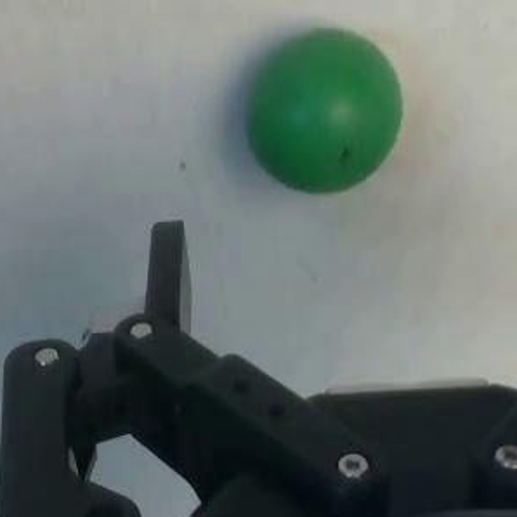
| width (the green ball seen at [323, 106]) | 0.043 m |
